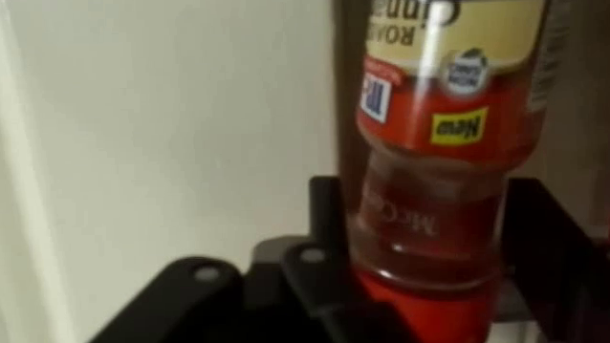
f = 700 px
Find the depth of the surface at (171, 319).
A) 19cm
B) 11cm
B)
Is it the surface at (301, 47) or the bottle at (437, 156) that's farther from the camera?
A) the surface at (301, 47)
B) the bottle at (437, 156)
A)
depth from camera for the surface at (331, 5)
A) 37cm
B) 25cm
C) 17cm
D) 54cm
C)
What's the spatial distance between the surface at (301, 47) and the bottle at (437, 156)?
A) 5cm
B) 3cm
A)
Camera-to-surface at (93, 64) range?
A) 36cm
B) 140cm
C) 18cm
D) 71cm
C)
